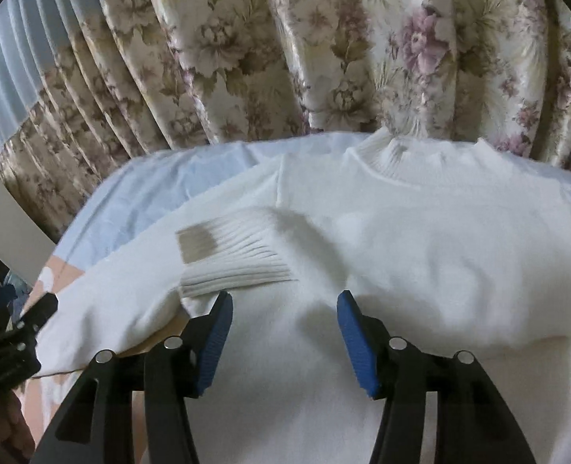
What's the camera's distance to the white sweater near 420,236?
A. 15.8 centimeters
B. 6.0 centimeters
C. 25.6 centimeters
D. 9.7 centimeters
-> A
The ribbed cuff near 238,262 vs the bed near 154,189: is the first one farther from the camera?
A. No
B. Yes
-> A
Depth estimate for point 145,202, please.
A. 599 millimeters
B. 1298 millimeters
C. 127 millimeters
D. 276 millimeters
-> D
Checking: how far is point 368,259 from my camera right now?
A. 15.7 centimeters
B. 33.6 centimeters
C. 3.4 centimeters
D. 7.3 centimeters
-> A
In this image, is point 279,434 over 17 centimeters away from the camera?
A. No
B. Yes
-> A
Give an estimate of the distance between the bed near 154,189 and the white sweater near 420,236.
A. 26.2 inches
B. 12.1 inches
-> B
